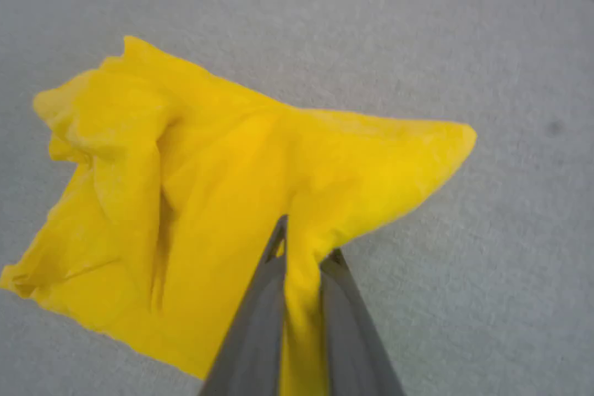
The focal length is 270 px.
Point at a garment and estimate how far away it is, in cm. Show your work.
Position in the image: (202, 181)
Opposite edges: (188, 372), (261, 94)
Size in pixels = sqrt((261 - 188)^2 + (372 - 94)^2) = 287 px
True size ≈ 15.8 cm
Depth = focal length * true size / size in pixels = 270 * 15.8 / 287 = 14.9 cm
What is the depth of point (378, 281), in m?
0.133
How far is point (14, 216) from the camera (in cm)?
18.4
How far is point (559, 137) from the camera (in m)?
0.137
